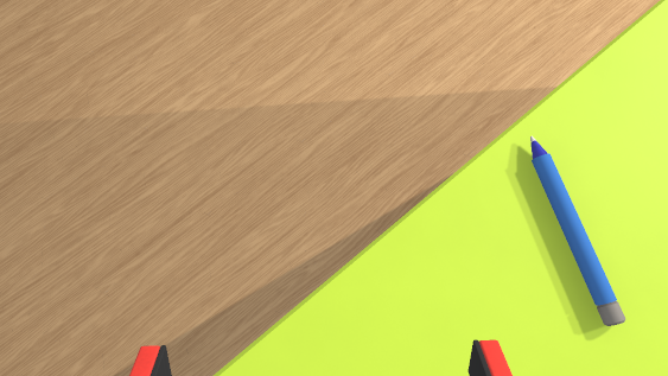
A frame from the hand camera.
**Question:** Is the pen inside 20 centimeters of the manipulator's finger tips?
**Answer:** Yep

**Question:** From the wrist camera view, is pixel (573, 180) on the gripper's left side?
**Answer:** Nope

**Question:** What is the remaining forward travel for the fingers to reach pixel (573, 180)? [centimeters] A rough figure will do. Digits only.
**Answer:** 12

